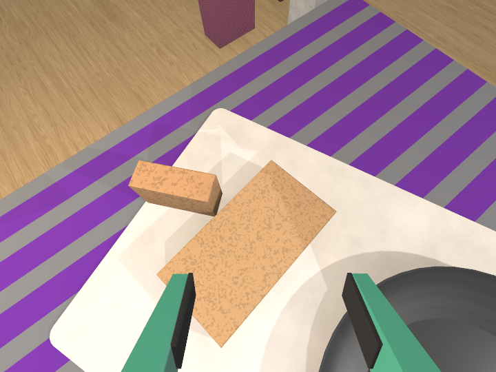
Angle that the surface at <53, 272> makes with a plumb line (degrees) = 90 degrees
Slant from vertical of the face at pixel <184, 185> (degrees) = 90 degrees
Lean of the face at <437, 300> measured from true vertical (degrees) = 70 degrees
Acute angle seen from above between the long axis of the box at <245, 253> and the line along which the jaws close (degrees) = 47 degrees
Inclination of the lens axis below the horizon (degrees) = 68 degrees
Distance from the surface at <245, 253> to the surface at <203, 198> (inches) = 2.3 in
